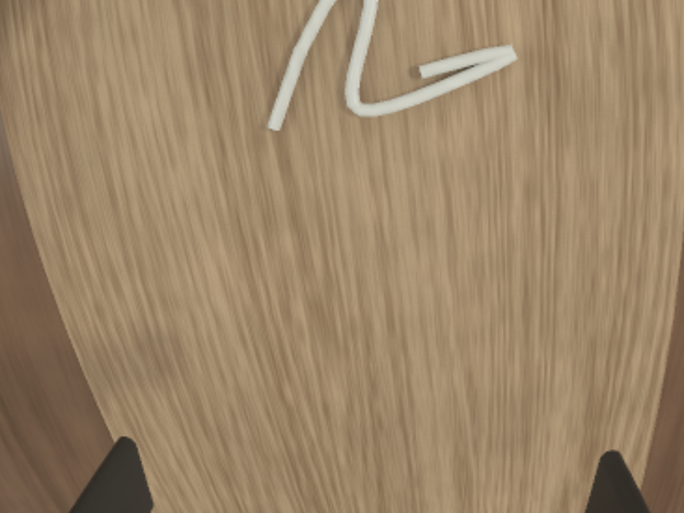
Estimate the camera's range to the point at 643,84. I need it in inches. 7.9
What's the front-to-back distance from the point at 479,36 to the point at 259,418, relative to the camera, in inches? 3.0
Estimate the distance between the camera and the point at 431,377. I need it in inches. 10.2
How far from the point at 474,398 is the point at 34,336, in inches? 9.4
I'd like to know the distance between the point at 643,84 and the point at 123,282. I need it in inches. 9.8
